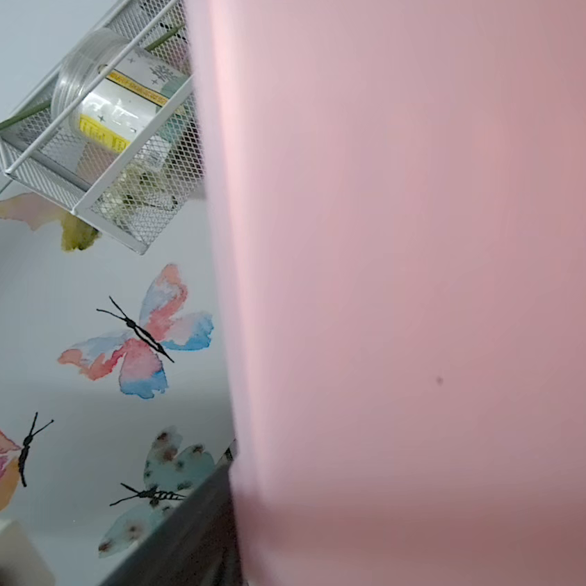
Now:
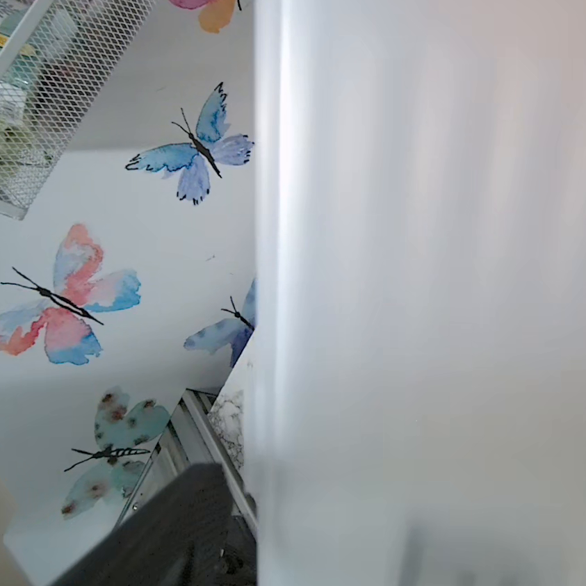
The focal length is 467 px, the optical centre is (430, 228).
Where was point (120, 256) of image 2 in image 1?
[200, 299]
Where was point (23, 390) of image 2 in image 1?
[92, 415]
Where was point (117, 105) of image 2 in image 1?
hidden
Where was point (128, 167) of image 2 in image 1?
hidden
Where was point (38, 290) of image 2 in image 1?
[126, 320]
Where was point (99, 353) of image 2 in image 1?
[164, 390]
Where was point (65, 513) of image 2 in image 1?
[102, 550]
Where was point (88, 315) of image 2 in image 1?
[163, 351]
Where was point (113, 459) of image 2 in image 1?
[155, 501]
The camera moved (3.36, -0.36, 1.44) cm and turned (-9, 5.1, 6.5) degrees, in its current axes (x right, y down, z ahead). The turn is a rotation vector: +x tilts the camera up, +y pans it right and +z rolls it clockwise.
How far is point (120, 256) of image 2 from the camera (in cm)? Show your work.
In image 1: (200, 299)
Lens distortion: small
With the camera's turn undone = (200, 299) rotated by (9, -5.1, -6.5) degrees = (156, 256)
Disparity in x = 156 - 120 = 36 px
Pixels from centre = 156 - 430 = -274 px
Depth = (focal length * move right - pixels from centre * move ahead) / disparity = (467 * 3.36 - (-274) * 1.44) / 36 = (1569.12 - (-394.56)) / 36 = 1963.68 / 36 = 54.5 cm
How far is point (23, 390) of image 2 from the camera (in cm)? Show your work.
In image 1: (92, 415)
Lens distortion: small, but non-square pixels can throw off triangulation
Estimated depth: about 51.0 cm
